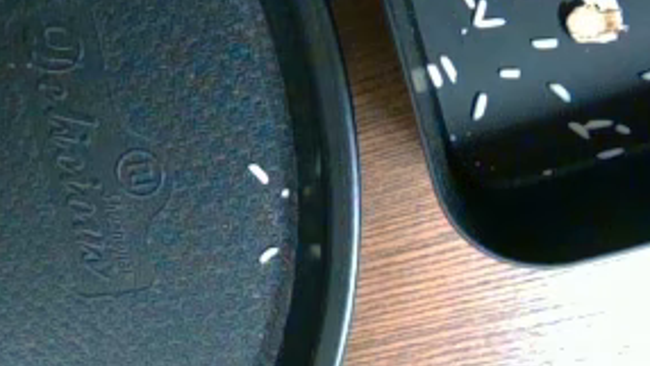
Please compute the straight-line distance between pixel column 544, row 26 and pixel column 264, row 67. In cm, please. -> 7.1 centimetres
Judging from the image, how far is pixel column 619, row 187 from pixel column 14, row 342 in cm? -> 17.9 centimetres
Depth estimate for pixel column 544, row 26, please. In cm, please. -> 20.1 centimetres
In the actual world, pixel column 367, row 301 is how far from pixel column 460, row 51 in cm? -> 7.5 centimetres
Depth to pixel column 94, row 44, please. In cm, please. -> 19.9 centimetres
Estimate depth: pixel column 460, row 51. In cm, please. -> 20.2 centimetres
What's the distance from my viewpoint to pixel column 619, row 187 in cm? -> 20.1 centimetres
